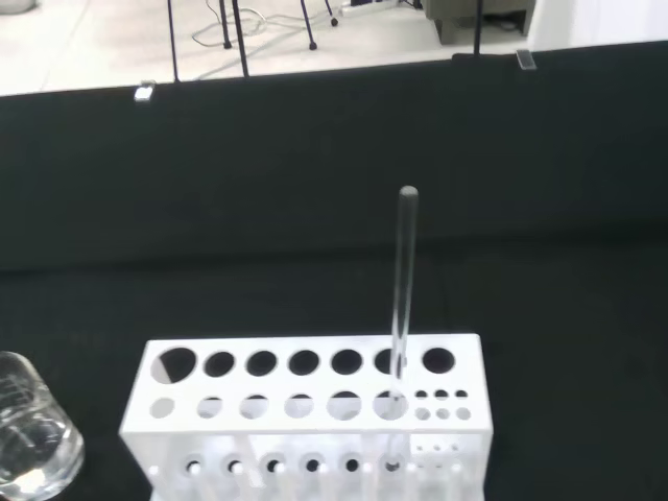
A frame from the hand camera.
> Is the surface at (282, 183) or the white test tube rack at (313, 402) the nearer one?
white test tube rack at (313, 402)
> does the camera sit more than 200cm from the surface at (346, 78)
No.
